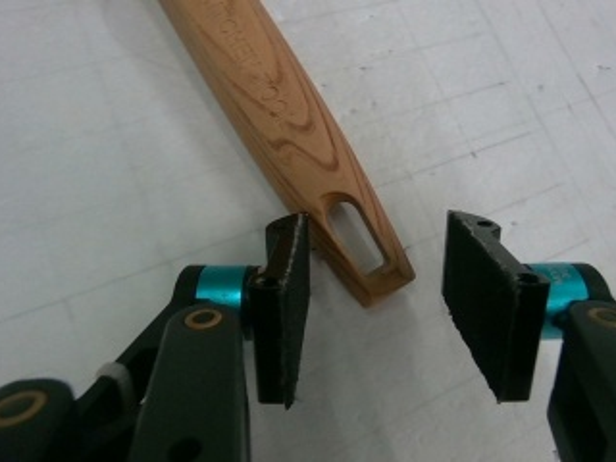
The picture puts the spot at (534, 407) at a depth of 112 mm.
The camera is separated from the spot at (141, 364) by 67 mm.
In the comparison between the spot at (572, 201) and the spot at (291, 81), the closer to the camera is the spot at (291, 81).
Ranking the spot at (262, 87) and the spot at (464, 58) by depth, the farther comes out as the spot at (464, 58).
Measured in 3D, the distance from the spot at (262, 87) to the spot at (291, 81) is 8 mm.
